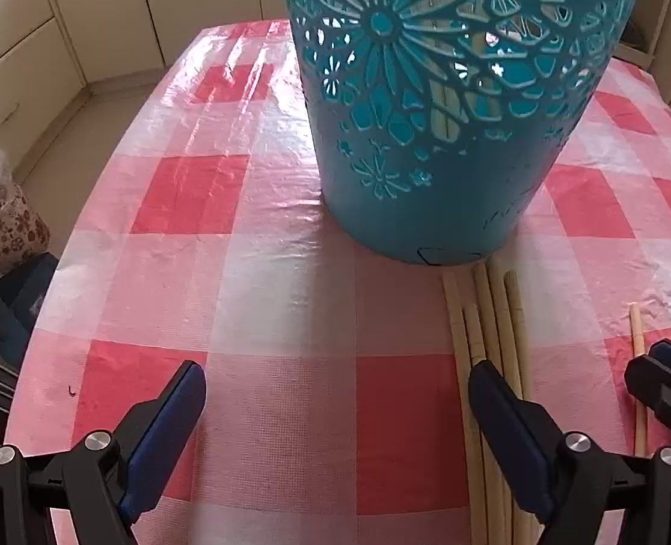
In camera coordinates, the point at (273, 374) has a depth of 127 millimeters.
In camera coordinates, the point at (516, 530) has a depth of 91 millimeters.
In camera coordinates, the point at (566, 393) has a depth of 118 millimeters.
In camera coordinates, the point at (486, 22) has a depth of 61 millimeters.
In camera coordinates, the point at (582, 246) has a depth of 157 millimeters.
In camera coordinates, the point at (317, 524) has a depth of 98 millimeters.
